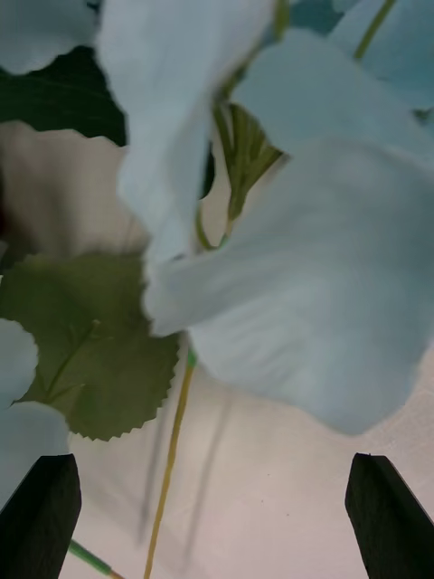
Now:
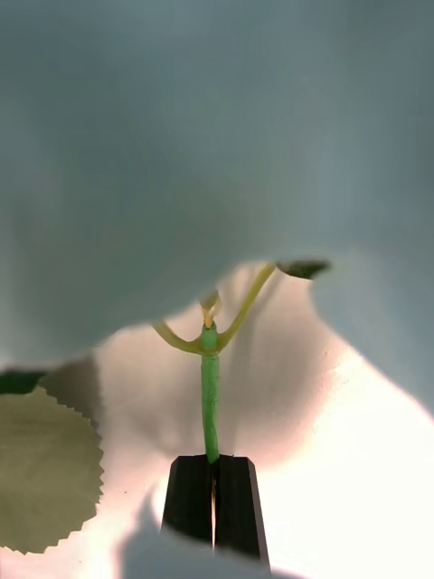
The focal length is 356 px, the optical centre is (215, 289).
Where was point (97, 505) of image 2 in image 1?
[157, 411]
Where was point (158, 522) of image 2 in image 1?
[201, 437]
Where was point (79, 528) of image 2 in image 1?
[139, 428]
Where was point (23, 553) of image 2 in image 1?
[91, 441]
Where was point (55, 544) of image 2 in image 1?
[117, 438]
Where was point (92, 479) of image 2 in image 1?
[162, 384]
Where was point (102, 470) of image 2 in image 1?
[172, 377]
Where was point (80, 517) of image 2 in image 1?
[142, 418]
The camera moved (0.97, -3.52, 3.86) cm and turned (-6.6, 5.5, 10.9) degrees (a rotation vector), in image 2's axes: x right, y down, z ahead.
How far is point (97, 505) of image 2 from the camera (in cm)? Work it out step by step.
Match in image 1: (157, 411)
Lens distortion: small
With the camera's turn undone = (157, 411) rotated by (6.6, -5.5, -10.9) degrees = (144, 380)
Shift in y = 380 - 505 = -125 px
Pixels from centre = 380 - 289 = 91 px
Depth = (focal length · move down - pixels from centre · move ahead) / shift = (356 · (-3.52) - 91 · 3.86) / (-125) = (-1253.12 - 351.26) / (-125) = -1604.38 / (-125) = 12.8 cm
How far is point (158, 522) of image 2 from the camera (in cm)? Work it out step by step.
Match in image 1: (201, 437)
Lens distortion: small
With the camera's turn undone = (201, 437) rotated by (6.6, -5.5, -10.9) degrees = (192, 395)
Shift in y = 395 - 522 = -127 px
Pixels from centre = 395 - 289 = 106 px
Depth = (focal length · move down - pixels from centre · move ahead) / shift = (356 · (-3.52) - 106 · 3.86) / (-127) = (-1253.12 - 409.16) / (-127) = -1662.28 / (-127) = 13.1 cm
